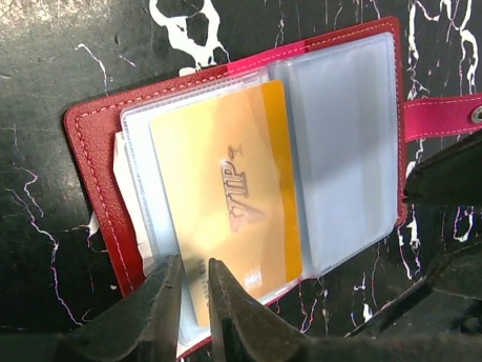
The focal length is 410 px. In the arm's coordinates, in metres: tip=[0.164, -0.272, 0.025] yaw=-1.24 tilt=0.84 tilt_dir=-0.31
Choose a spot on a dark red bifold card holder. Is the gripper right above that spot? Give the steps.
Dark red bifold card holder: at (348, 141)
Going straight down, the gripper lands at: (190, 267)
Offset right in the picture ≈ 0.077 m
Offset up in the picture ≈ 0.043 m
Picture right, in the arm's axes = (cos(yaw), sin(yaw)) = (cos(-1.24), sin(-1.24)) = (0.325, -0.946)
Picture up, in the arm's axes = (-sin(yaw), cos(yaw)) = (0.946, 0.325)
Move = offset right × picture right + offset up × picture up = 0.077 × (0.325, -0.946) + 0.043 × (0.946, 0.325) = (0.066, -0.059) m
Target = tip + move = (0.164, -0.272) + (0.066, -0.059) = (0.230, -0.331) m
Length of the move = √(0.066² + (-0.059)²) = 0.089 m
Lined up (within 0.02 m)? 0.089 ≥ 0.02, so no
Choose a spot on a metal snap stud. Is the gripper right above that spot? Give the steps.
Metal snap stud: at (480, 115)
Going straight down, the gripper lands at: (190, 267)
Offset right in the picture ≈ 0.163 m
Offset up in the picture ≈ 0.055 m
Picture right, in the arm's axes = (cos(yaw), sin(yaw)) = (cos(-1.24), sin(-1.24)) = (0.325, -0.946)
Picture up, in the arm's axes = (-sin(yaw), cos(yaw)) = (0.946, 0.325)
Move = offset right × picture right + offset up × picture up = 0.163 × (0.325, -0.946) + 0.055 × (0.946, 0.325) = (0.105, -0.136) m
Target = tip + move = (0.164, -0.272) + (0.105, -0.136) = (0.269, -0.408) m
Length of the move = √(0.105² + (-0.136)²) = 0.172 m
Lined up (within 0.02 m)? 0.172 ≥ 0.02, so no
